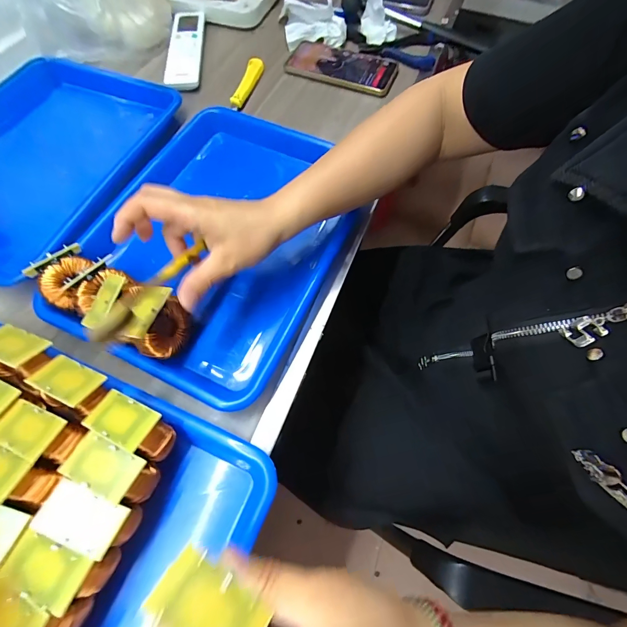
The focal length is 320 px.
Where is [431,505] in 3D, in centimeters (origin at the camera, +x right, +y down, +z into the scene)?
(15.9, 26.0, 43.4)

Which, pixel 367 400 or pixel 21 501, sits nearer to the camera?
pixel 21 501

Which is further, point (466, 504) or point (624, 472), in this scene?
point (466, 504)

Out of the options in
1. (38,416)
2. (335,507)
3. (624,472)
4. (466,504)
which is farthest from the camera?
(335,507)

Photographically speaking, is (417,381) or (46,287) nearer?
(46,287)

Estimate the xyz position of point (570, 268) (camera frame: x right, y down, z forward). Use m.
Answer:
(0.158, -0.028, 0.198)

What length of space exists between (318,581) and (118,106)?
2.001ft

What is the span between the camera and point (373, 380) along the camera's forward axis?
0.46 meters

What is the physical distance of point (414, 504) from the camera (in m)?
0.44

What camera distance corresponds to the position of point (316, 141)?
400mm

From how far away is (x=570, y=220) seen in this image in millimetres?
196

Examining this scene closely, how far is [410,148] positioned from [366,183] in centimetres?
5.2

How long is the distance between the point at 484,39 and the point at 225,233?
1518 millimetres

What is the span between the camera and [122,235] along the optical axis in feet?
0.80

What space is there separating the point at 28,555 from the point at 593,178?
0.41 metres

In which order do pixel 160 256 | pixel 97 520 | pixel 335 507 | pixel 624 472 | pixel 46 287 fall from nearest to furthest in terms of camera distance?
pixel 624 472 < pixel 97 520 < pixel 46 287 < pixel 160 256 < pixel 335 507

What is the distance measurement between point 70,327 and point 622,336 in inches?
16.56

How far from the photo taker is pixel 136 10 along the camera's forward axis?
463 millimetres

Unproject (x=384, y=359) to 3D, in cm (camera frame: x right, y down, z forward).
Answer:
(10.3, 6.6, 46.5)

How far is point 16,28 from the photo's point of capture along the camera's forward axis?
1.416 ft

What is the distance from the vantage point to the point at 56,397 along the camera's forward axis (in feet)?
0.77

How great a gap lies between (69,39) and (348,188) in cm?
49.3

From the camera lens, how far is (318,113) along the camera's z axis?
1.562ft
